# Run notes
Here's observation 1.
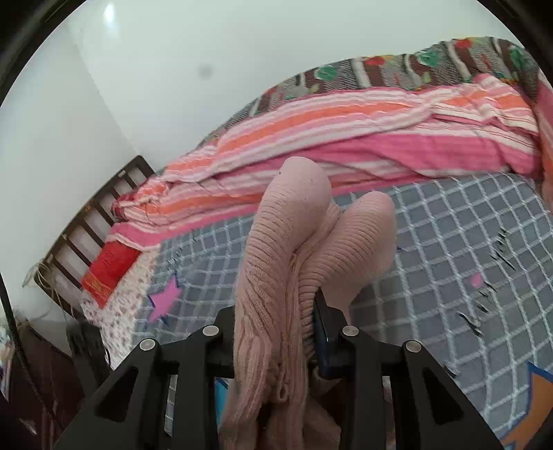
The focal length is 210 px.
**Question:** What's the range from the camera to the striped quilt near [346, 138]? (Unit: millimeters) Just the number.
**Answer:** 369

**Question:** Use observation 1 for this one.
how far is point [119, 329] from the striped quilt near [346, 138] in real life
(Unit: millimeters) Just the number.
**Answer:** 783

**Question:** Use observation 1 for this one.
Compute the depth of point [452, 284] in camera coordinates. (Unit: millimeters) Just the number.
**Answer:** 215

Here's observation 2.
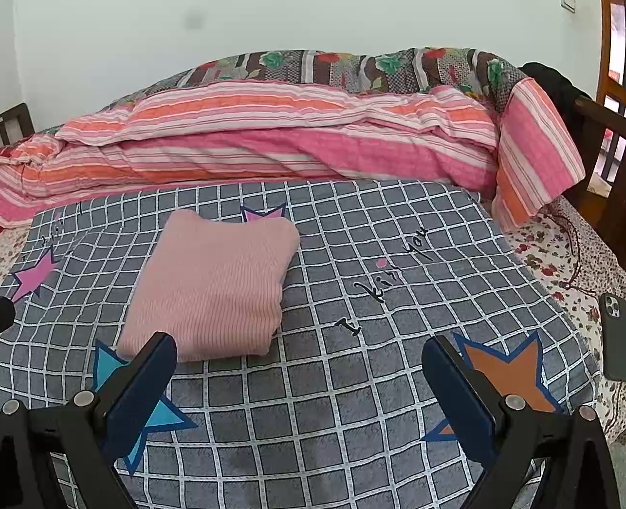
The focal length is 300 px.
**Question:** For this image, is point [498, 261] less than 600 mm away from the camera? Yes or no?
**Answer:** yes

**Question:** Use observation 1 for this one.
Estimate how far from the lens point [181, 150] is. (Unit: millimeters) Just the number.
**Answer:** 934

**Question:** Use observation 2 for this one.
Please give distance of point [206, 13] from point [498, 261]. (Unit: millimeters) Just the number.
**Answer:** 905

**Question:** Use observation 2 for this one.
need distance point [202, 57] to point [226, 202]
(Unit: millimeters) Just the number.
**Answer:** 495

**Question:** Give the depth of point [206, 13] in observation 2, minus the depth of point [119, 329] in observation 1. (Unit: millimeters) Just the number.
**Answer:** 119

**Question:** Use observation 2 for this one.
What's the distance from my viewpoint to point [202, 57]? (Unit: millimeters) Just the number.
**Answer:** 666

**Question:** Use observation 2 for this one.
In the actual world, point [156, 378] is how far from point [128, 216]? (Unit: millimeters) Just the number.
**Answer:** 547

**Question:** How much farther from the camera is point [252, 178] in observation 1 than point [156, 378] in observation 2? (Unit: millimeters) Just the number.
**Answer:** 413

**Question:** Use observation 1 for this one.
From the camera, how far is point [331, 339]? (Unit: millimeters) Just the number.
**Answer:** 77

